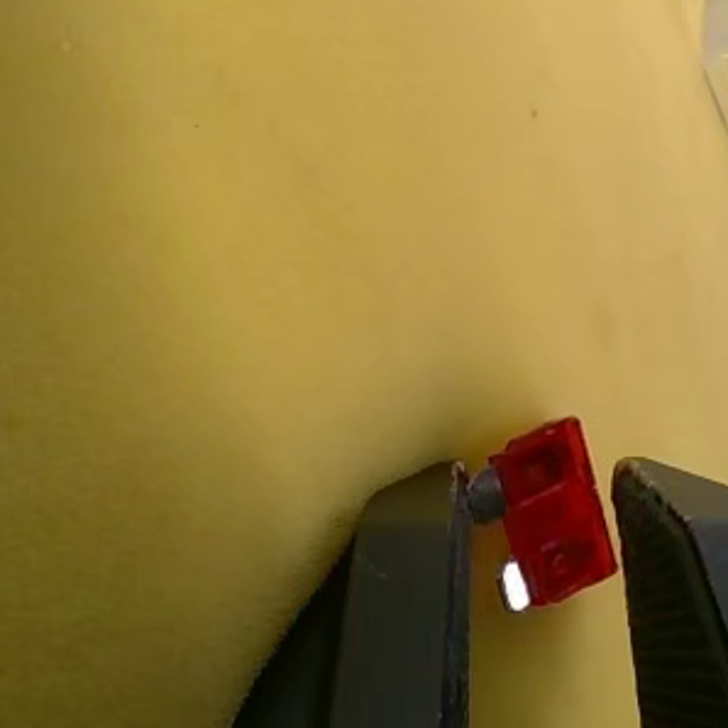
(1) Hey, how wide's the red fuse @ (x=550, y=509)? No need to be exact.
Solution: ~1 centimeter.
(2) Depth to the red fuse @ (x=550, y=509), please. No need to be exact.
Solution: ~10 centimeters.
